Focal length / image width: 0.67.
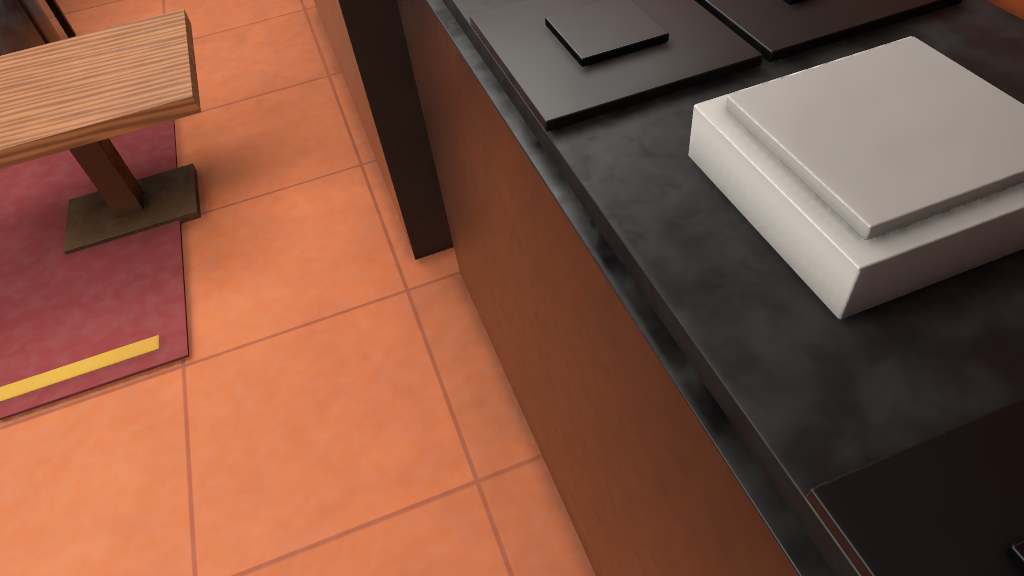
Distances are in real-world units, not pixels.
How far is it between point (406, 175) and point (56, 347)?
1.050 meters

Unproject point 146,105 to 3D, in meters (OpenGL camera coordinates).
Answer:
(-0.925, 0.462, -1.754)

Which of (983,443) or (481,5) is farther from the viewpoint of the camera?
(481,5)

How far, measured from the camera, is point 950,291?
54.6cm

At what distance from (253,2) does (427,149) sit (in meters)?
1.967

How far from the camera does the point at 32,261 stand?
2083 mm

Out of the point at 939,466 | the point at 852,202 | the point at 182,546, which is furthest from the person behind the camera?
the point at 182,546

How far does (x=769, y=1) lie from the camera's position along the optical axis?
83.7cm

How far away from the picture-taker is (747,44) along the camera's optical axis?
78.0cm

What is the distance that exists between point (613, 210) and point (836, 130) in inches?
7.75

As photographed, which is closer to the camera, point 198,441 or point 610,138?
point 610,138

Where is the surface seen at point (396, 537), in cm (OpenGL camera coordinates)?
(-23.7, -51.1, -142.1)

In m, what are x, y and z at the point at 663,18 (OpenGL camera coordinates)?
(0.183, 0.325, -0.836)

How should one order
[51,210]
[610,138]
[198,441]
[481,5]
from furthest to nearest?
[51,210] → [198,441] → [481,5] → [610,138]

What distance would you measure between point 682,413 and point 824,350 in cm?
11.7

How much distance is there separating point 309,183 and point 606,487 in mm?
1610

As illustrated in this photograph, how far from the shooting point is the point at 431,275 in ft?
6.231

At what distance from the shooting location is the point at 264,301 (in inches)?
74.72

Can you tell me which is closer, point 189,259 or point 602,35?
point 602,35

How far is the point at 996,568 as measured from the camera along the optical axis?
0.396 metres

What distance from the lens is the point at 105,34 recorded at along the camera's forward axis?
204.1 cm

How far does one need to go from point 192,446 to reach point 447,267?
30.26 inches

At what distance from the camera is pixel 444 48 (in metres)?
1.016
